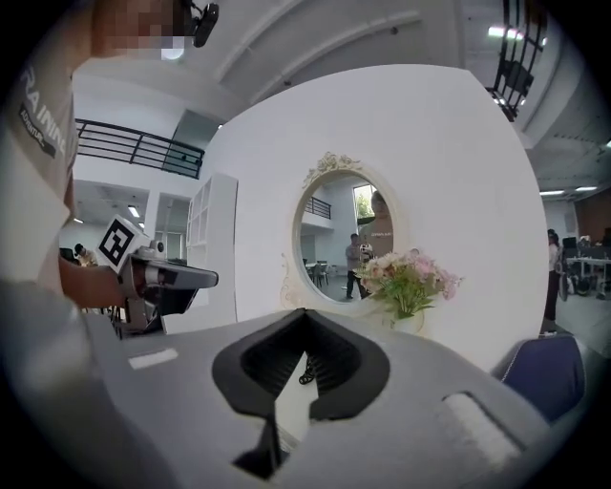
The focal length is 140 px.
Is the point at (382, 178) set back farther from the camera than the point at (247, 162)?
no
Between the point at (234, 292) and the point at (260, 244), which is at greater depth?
The point at (234, 292), I'd say.
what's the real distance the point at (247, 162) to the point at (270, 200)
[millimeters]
approx 598 mm
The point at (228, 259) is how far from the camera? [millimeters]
Approximately 1153 mm.
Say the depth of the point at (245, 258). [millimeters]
Approximately 1051 mm.
